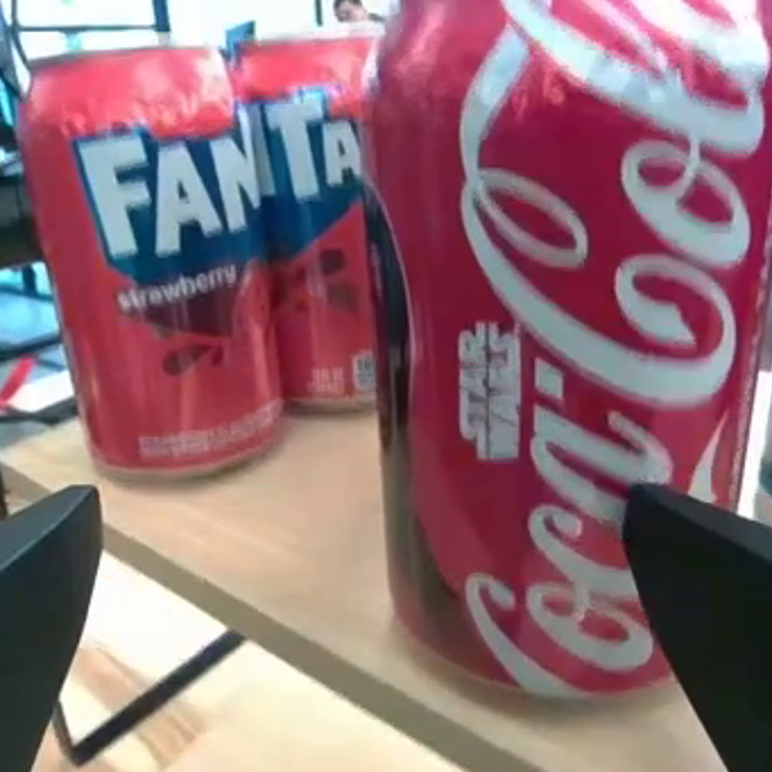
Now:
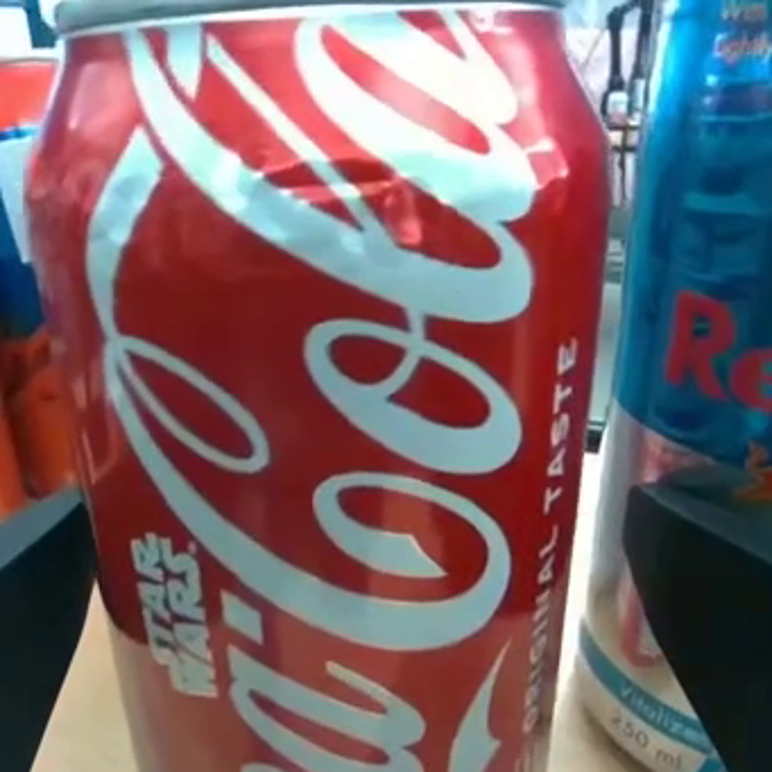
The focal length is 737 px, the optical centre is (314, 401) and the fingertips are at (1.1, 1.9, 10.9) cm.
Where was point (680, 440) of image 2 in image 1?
out of view
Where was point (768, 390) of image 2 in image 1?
out of view
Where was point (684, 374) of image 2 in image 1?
out of view
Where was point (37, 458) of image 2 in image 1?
[287, 360]
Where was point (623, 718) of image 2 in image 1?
out of view
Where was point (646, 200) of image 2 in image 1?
out of view
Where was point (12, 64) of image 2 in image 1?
[289, 43]
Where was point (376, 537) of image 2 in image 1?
[655, 310]
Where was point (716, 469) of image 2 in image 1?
out of view
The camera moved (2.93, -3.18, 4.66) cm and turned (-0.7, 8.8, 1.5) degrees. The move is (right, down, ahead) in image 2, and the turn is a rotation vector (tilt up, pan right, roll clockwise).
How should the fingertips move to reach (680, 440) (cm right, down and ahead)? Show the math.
In image 1: out of view, so can't triangulate
Depth: about 10.2 cm
Right of the camera = (x - centre x) * depth / focal length = (680 - 314) * 10.2 / 737 = 5.1 cm
Down from the camera = (y - centre y) * depth / focal length = (440 - 401) * 10.2 / 737 = 0.5 cm
From the fingertips = (right, down, depth) - fingertips = (5.1, 0.5, 10.2) - (1.1, 1.9, 10.9) = (4.0, -1.4, -0.7) cm
Is that point where the fingertips would close? maybe
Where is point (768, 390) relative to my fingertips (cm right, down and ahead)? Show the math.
In image 1: out of view, so can't triangulate
Depth: about 9.1 cm
Right of the camera = (x - centre x) * depth / focal length = (768 - 314) * 9.1 / 737 = 5.6 cm
Down from the camera = (y - centre y) * depth / focal length = (390 - 401) * 9.1 / 737 = -0.1 cm
From the fingertips = (right, down, depth) - fingertips = (5.6, -0.1, 9.1) - (1.1, 1.9, 10.9) = (4.5, -2.0, -1.8) cm
Is that point where the fingertips would close? no
